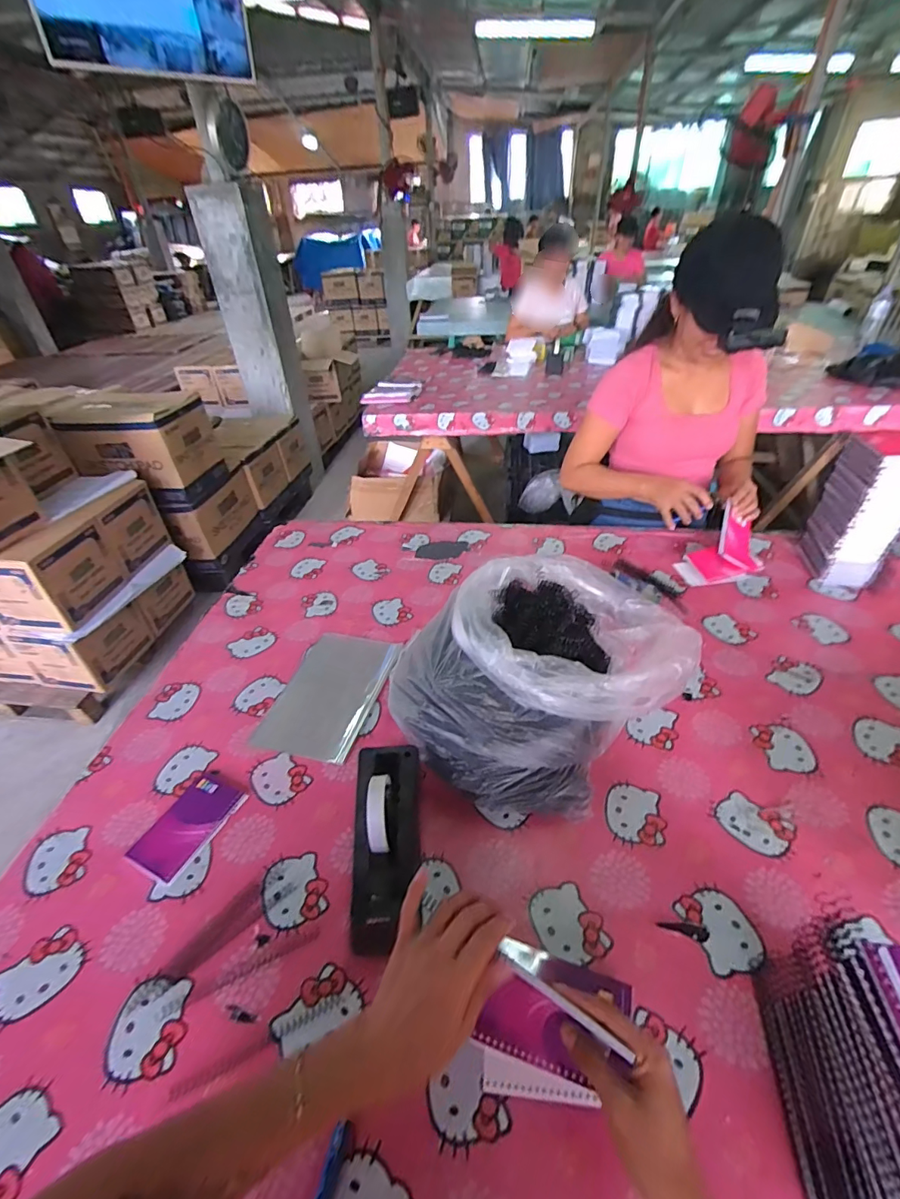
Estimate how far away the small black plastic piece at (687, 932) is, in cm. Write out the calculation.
Endpoints: (658, 921), (707, 939)
True span: about 5.7 cm
Span in pixels = sqrt((707 - 658)^2 + (939 - 921)^2) = 52 px
Focal length: about 480 px
Depth = focal length * true span / span in pixels = 480 * 5.7 / 52 = 52.6 cm
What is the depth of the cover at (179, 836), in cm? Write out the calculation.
Endpoints: (230, 779), (143, 872)
True span: about 16.9 cm
Span in pixels = sqrt((230 - 143)^2 + (872 - 779)^2) = 127 px
Depth = focal length * true span / span in pixels = 480 * 16.9 / 127 = 63.9 cm
